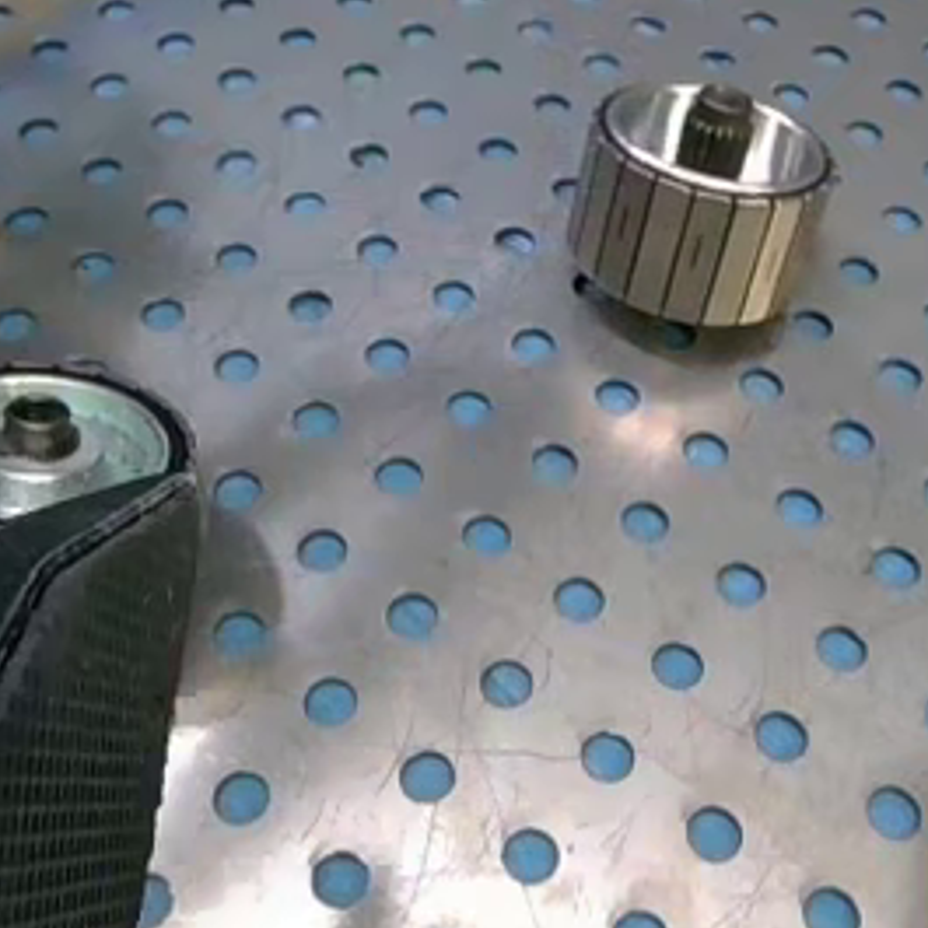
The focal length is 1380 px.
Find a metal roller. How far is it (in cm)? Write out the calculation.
Location: (698, 201)
Endpoints: (657, 317), (734, 88)
Size in pixels = √((734 - 657)² + (317 - 88)²) = 242 px
True size ≈ 3.5 cm
Depth = focal length × true size / size in pixels = 1380 × 3.5 / 242 = 20.0 cm
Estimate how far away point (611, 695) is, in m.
0.173
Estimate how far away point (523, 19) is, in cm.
25.9
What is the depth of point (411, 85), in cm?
24.4
